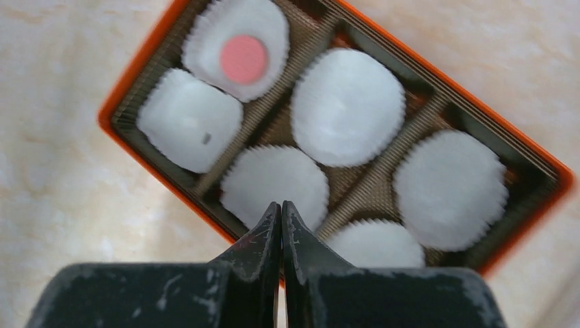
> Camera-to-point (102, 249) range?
approx. 31.7cm
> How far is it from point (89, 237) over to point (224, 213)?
approx. 16.7cm
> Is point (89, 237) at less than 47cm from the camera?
yes
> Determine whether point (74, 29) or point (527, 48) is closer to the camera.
point (527, 48)
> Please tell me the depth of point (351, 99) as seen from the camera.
approx. 26.1cm
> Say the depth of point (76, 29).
approx. 30.8cm
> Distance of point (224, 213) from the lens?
approx. 27.2cm
